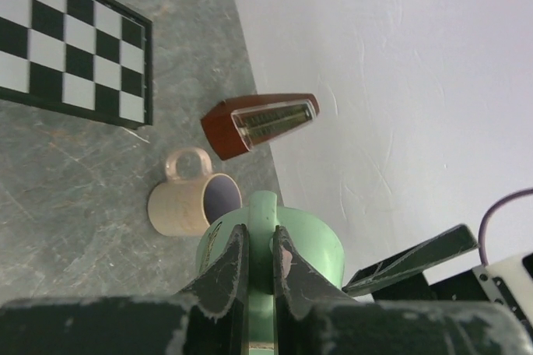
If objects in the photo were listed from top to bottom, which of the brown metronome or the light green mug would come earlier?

the brown metronome

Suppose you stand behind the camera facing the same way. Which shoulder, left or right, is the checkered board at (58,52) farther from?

right

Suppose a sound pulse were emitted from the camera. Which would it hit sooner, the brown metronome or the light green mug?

the light green mug

